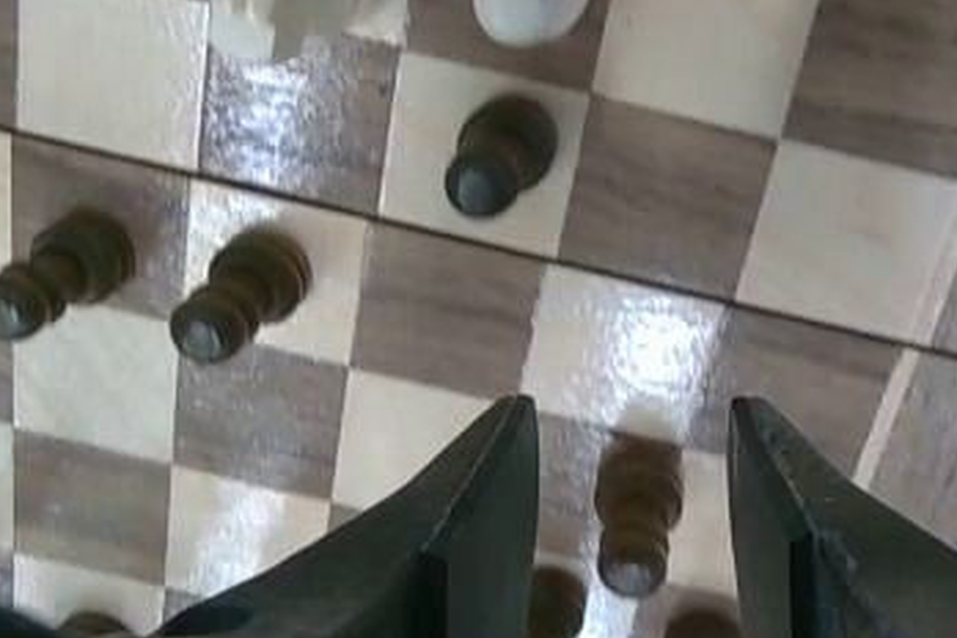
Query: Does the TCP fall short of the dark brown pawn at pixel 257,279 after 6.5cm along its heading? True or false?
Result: false
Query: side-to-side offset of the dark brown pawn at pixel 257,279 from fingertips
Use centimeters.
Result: 5.9 left
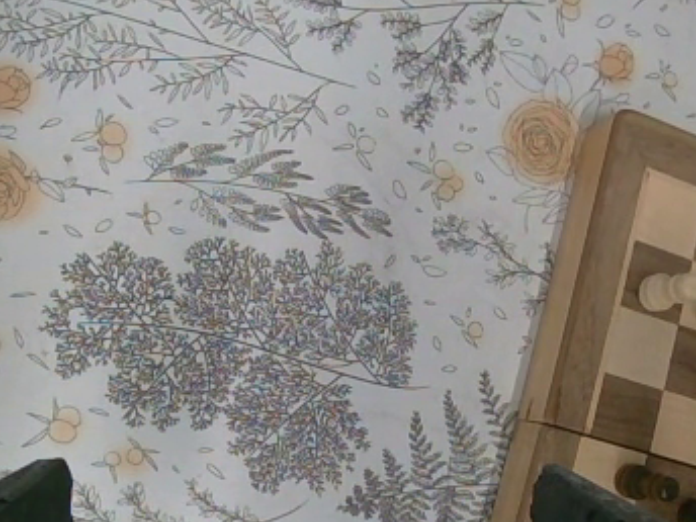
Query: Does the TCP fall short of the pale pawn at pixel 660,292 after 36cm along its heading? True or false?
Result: false
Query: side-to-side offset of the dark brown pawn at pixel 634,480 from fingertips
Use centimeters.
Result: 14.2 right
